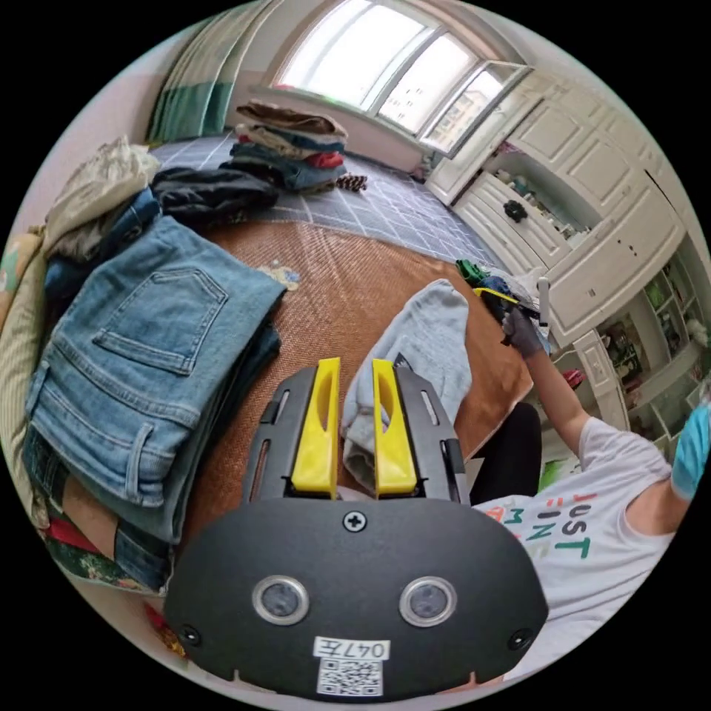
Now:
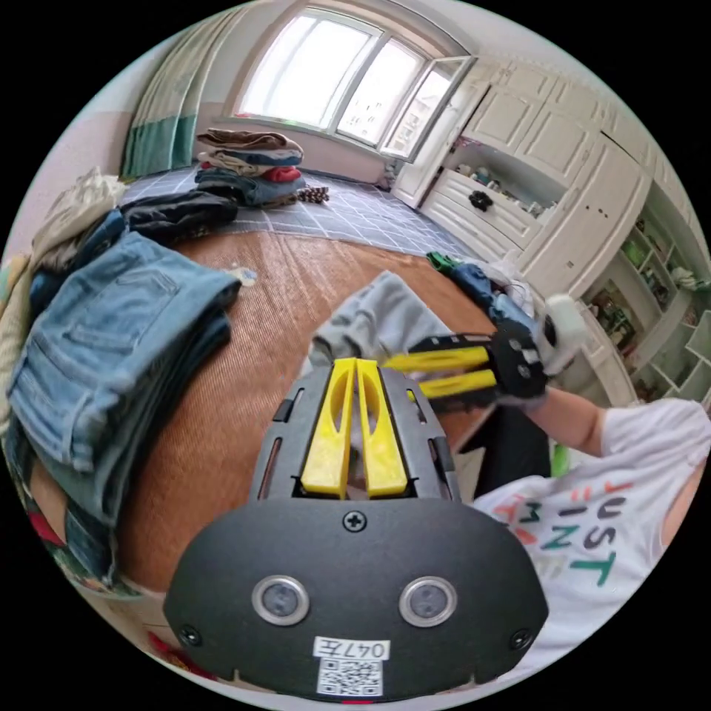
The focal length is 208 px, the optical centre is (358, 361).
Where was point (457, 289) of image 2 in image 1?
[482, 303]
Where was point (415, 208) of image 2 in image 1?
[447, 205]
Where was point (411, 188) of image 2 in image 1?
[446, 184]
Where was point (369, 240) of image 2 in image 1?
[403, 240]
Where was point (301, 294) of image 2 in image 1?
[343, 304]
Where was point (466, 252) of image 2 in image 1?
[493, 260]
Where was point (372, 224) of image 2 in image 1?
[406, 220]
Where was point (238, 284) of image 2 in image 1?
[285, 291]
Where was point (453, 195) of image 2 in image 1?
[488, 199]
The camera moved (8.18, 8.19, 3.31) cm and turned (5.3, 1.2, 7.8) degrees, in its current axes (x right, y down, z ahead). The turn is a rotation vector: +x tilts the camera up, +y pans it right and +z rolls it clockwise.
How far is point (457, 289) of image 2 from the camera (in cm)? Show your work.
Same point in image 1: (482, 303)
Lens distortion: too large to triangulate
Estimated depth: about 111.7 cm
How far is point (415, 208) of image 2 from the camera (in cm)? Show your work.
Same point in image 1: (447, 205)
Lens distortion: too large to triangulate
Estimated depth: about 221.9 cm
